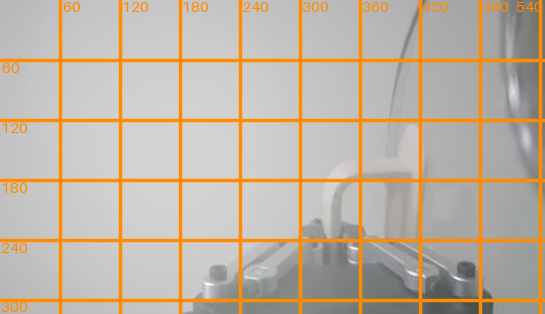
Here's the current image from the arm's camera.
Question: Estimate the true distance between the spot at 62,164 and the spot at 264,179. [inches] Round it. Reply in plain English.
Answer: My estimate is 13 inches.

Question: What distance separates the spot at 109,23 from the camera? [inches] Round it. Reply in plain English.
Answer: 21 inches, roughly.

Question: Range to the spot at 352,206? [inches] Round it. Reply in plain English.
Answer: The spot at 352,206 sits about 22 inches away.

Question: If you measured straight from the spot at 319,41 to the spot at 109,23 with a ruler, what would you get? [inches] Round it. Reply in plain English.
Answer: Roughly 12 inches in a straight line.

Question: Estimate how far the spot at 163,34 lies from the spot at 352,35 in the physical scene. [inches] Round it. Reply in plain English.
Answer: Just about 10 inches.

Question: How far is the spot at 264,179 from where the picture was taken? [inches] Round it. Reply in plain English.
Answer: The depth is 22 inches.

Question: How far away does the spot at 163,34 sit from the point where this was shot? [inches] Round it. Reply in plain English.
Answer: It's 21 inches away.

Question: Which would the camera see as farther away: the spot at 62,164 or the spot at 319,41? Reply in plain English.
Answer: The spot at 62,164 is the more distant one.

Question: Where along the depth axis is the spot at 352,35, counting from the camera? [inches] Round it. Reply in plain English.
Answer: Roughly 19 inches.

